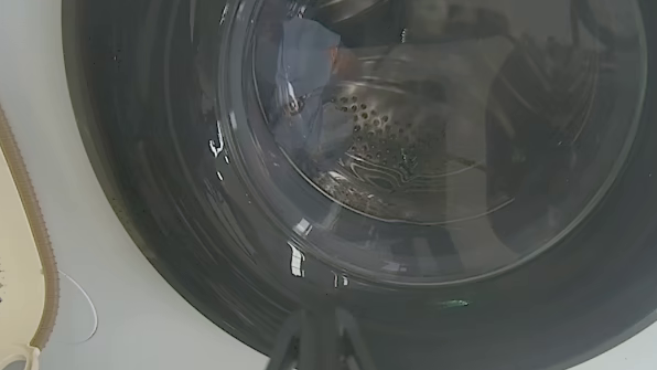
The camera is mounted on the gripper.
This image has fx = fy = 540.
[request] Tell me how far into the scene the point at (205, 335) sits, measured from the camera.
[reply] 51.1 cm from the camera.
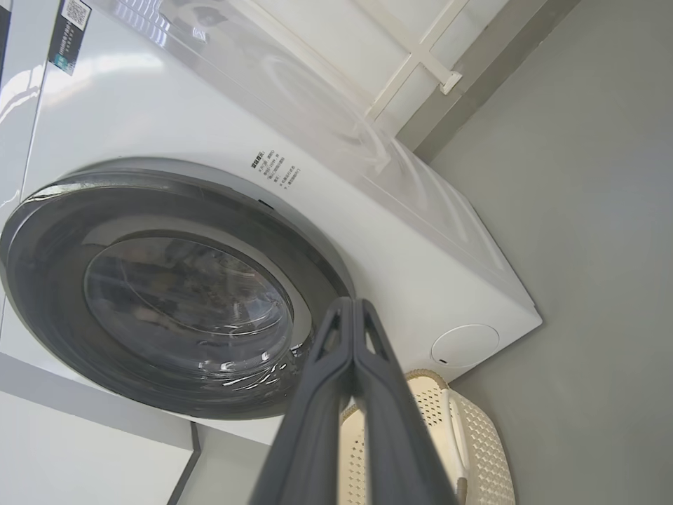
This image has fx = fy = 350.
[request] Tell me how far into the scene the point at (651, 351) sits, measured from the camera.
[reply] 38.3 cm from the camera.
